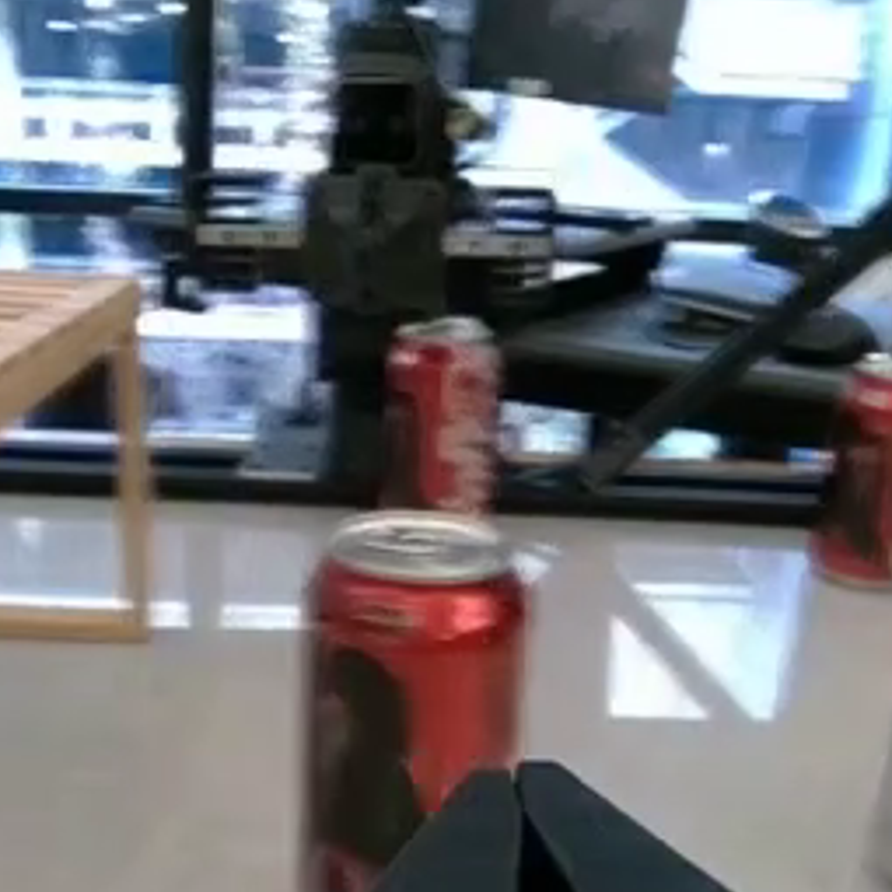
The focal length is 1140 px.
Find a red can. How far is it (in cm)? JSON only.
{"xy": [442, 358], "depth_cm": 64.5}
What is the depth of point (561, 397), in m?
1.029
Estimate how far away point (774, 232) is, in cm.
190.4
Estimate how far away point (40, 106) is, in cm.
309.2
